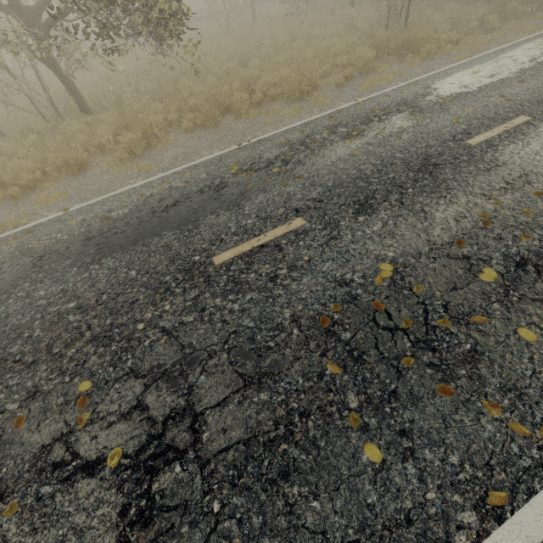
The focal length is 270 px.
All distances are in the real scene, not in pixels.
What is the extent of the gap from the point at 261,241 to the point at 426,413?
279 cm

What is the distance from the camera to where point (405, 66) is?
9219 mm

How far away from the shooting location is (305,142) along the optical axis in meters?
6.07

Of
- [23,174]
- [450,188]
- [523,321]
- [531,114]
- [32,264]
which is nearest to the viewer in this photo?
[523,321]

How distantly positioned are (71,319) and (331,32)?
18048 millimetres

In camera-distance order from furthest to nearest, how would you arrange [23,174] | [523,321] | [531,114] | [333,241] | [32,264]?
[23,174], [531,114], [32,264], [333,241], [523,321]

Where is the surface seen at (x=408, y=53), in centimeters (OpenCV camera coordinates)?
(503, -802, 996)

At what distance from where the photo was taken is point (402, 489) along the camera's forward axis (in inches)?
80.6

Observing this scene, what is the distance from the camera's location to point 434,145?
503cm

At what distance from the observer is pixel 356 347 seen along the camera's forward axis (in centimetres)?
277

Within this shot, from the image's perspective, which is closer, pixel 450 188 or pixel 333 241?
pixel 333 241

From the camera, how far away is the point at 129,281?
3.90m

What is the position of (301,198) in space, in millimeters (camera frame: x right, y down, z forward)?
(509, -1241, 4590)

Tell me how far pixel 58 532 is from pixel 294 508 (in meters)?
1.89

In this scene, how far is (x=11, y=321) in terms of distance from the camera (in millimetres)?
3746

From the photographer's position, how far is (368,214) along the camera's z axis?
4.05 m

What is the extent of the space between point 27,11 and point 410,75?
1204 cm

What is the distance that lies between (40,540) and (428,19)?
19.3 meters

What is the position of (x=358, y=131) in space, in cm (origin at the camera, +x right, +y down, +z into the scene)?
(192, -310, 600)

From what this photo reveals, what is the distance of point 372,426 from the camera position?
2.32 metres

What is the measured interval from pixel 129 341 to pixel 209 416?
4.57ft

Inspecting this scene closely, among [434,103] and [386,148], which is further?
[434,103]

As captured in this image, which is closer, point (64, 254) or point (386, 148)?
point (64, 254)
